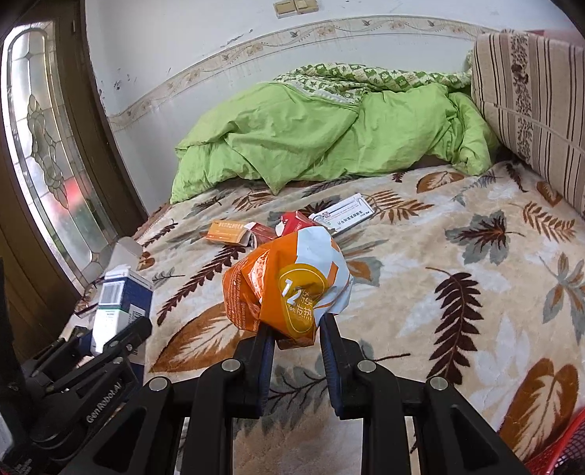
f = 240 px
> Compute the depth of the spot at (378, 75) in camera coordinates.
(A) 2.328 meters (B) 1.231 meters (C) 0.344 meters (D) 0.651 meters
D
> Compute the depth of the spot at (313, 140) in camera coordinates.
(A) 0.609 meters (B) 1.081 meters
A
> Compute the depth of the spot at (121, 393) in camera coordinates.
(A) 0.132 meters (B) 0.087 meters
B
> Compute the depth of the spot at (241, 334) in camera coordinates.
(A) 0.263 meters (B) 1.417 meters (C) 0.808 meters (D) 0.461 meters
A
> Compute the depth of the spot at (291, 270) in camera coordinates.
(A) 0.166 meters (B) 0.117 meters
B
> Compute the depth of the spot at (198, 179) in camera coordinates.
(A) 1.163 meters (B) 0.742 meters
B
